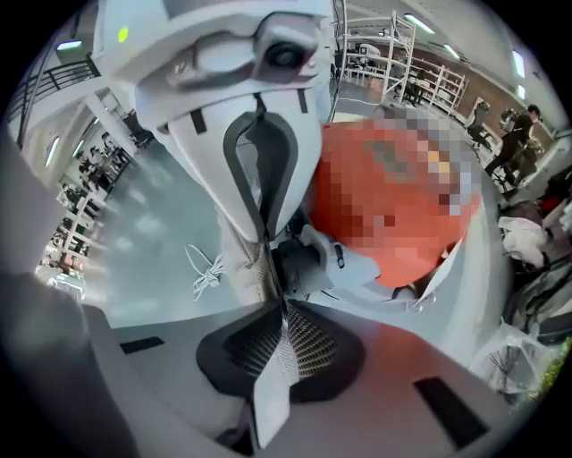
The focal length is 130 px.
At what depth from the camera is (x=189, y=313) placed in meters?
0.473

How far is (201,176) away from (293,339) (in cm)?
13.0

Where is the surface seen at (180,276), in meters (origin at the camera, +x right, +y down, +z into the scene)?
(-0.478, 0.198, 0.514)

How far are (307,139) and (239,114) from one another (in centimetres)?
5.7

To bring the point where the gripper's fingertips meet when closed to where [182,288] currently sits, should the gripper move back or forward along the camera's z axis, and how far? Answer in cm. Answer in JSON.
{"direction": "forward", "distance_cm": 39.9}

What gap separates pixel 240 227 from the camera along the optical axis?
0.360ft

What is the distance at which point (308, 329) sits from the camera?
0.064m

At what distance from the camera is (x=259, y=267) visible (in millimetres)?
127

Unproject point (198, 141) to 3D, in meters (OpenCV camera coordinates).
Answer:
(-0.054, -0.058, 0.067)

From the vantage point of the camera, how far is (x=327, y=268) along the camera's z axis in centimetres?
13.0

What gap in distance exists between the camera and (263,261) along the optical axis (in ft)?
0.415

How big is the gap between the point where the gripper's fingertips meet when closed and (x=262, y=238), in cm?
5.2

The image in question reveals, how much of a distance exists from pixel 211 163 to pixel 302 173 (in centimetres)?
7.2

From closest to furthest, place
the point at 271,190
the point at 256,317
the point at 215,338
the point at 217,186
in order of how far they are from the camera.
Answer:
the point at 215,338 < the point at 256,317 < the point at 217,186 < the point at 271,190

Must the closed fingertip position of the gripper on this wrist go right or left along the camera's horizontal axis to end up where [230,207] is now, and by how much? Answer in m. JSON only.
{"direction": "left", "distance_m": 0.036}

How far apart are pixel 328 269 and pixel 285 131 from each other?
5.15 inches

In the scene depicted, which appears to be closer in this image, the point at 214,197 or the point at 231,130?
the point at 231,130

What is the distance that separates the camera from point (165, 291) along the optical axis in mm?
522

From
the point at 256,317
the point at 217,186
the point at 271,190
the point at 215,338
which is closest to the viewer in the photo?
the point at 215,338

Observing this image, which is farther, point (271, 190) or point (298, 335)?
point (271, 190)

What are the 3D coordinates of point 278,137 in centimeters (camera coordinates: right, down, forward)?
(-0.6, -8.1, 10.0)

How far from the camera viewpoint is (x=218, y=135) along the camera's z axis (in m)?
0.070

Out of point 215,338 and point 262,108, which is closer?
point 215,338

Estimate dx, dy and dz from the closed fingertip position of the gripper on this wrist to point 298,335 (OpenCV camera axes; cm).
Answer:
(1.5, 1.4, -3.1)

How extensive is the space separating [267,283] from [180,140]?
0.134 meters

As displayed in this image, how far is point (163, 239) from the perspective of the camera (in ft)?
1.816

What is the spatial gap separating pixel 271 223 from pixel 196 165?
0.075 m
